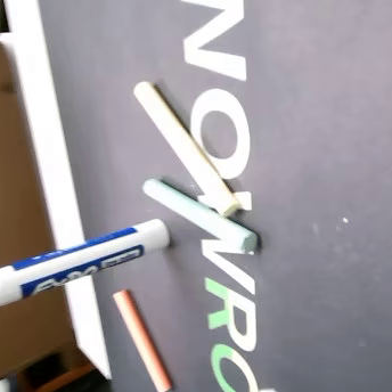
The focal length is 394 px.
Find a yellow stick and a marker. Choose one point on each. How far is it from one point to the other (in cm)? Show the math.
Yellow stick: at (181, 146), depth ≈ 18.5 cm
Marker: at (42, 276), depth ≈ 18.9 cm
Offset across the image ≈ 9.1 cm
Depth offset = 18.9 - 18.5 = 0.4 cm
Total distance = sqrt(offset across the image^2 + depth offset^2) = sqrt(9.1^2 + 0.4^2) = 9.1 cm
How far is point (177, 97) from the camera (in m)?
0.19
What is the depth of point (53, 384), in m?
1.57
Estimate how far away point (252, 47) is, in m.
0.15
